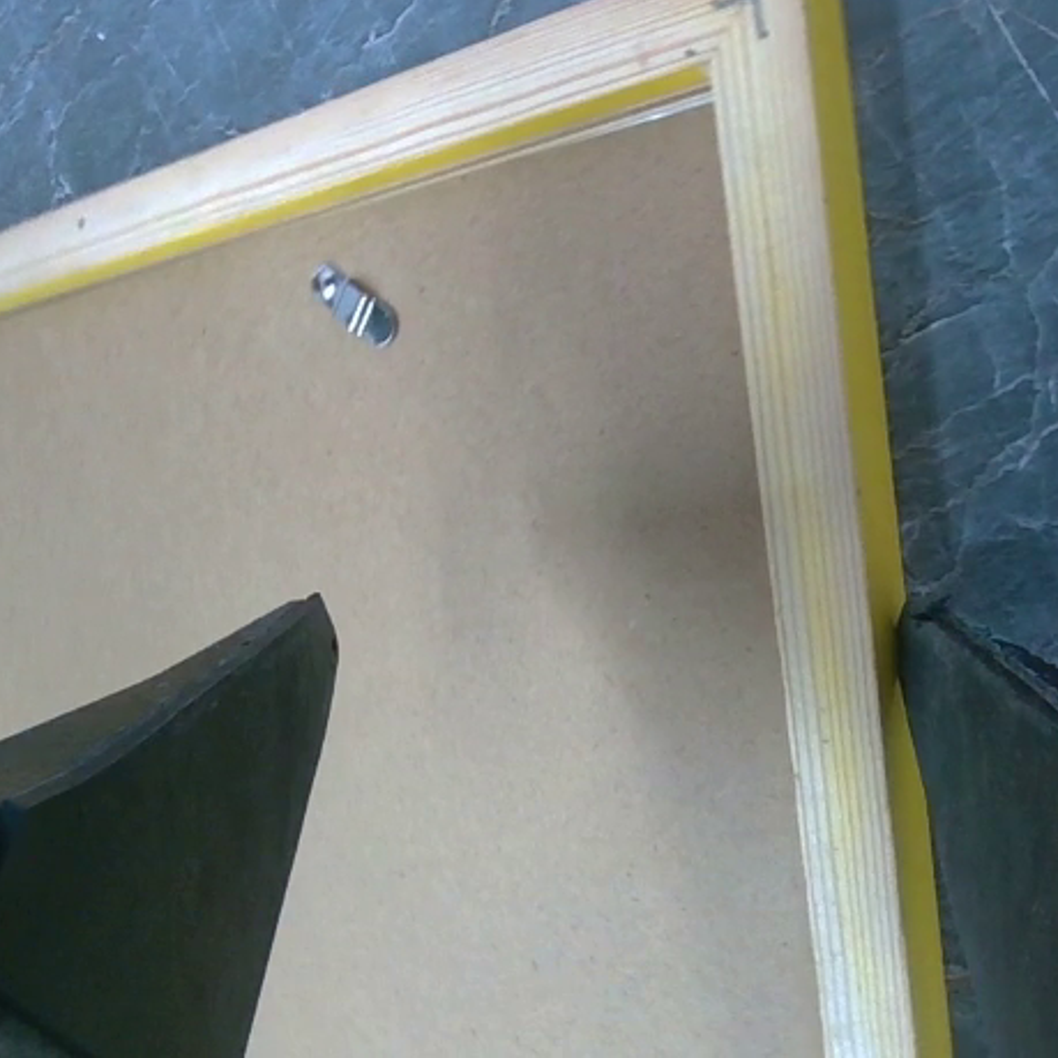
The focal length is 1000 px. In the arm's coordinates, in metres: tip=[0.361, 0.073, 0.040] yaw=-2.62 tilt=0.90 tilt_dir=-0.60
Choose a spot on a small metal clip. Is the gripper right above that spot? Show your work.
Small metal clip: at (351, 303)
Spot straight below the gripper: (693, 588)
Error right in the image ≈ -0.075 m
Error up in the image ≈ 0.052 m
Image right, in the arm's axes = (cos(yaw), sin(yaw)) = (cos(-2.62), sin(-2.62)) = (-0.867, -0.498)
Image up, in the arm's axes = (-sin(yaw), cos(yaw)) = (0.498, -0.867)
Move = error right * image right + error up * image up = -0.075 * (-0.867, -0.498) + 0.052 * (0.498, -0.867) = (0.091, -0.008) m
Goal = tip + move = (0.361, 0.073) + (0.091, -0.008) = (0.452, 0.065) m
Distance to move = sqrt(0.091^2 + (-0.008)^2) = 0.091 m
Lined up (within 0.02 m)? 0.091 >= 0.02, so no
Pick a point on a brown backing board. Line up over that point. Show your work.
Brown backing board: at (141, 459)
Spot straight below the gripper: (693, 588)
Error right in the image ≈ -0.147 m
Error up in the image ≈ 0.019 m
Image right, in the arm's axes = (cos(yaw), sin(yaw)) = (cos(-2.62), sin(-2.62)) = (-0.867, -0.498)
Image up, in the arm's axes = (-sin(yaw), cos(yaw)) = (0.498, -0.867)
Move = error right * image right + error up * image up = -0.147 * (-0.867, -0.498) + 0.019 * (0.498, -0.867) = (0.137, 0.057) m
Goal = tip + move = (0.361, 0.073) + (0.137, 0.057) = (0.498, 0.130) m
Distance to move = sqrt(0.137^2 + 0.057^2) = 0.148 m
Lined up already (within 0.02 m)? 0.148 >= 0.02, so no
